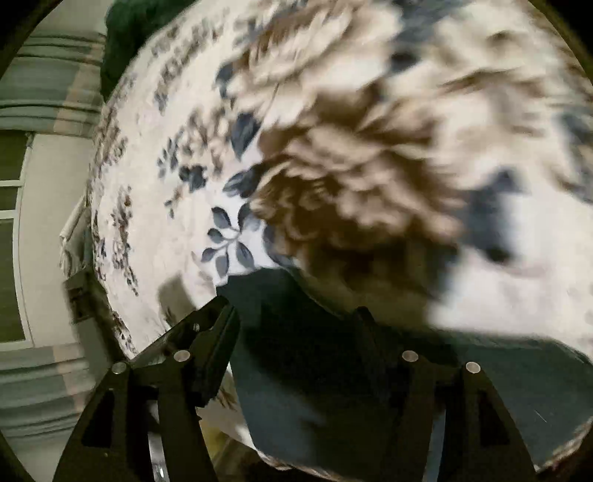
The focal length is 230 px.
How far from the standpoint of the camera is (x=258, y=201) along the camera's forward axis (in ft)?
0.70

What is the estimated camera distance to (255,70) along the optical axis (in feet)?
0.68

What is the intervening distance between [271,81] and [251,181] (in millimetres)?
117

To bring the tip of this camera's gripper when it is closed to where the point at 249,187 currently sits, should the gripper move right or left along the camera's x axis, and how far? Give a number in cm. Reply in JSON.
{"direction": "left", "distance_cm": 4.5}

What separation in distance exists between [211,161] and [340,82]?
0.17 m

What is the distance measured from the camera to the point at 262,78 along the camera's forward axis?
20.3 centimetres

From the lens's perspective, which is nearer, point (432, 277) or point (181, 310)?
point (432, 277)

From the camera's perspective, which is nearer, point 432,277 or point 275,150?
point 432,277

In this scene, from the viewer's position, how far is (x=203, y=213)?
26.2 cm

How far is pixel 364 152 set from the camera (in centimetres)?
15.8

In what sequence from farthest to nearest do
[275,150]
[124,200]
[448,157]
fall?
1. [124,200]
2. [275,150]
3. [448,157]

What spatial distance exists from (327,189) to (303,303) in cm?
9.7

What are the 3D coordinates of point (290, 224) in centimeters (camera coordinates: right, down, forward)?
(-0.3, -2.5, 19.7)

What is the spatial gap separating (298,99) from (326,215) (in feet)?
0.38

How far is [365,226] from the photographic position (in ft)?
0.54

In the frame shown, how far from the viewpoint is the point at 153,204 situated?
0.34m

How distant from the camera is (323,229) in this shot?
181 mm

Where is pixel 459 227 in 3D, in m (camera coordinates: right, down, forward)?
(0.114, -0.018, 0.129)

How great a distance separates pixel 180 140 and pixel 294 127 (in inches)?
8.16

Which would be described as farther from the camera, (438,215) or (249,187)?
(249,187)

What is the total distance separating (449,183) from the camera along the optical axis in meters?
0.13

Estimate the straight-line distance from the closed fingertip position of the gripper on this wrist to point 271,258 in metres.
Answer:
0.09

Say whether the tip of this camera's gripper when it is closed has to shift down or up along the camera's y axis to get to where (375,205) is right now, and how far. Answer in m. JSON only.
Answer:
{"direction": "up", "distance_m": 0.071}

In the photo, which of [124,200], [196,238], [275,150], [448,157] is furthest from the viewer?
[124,200]

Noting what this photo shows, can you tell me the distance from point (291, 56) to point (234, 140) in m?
0.12

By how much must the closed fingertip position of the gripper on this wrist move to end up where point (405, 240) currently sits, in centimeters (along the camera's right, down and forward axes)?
(7.7, -4.5, 2.0)

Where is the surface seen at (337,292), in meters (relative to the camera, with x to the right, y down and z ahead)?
(0.034, 0.031, 0.179)
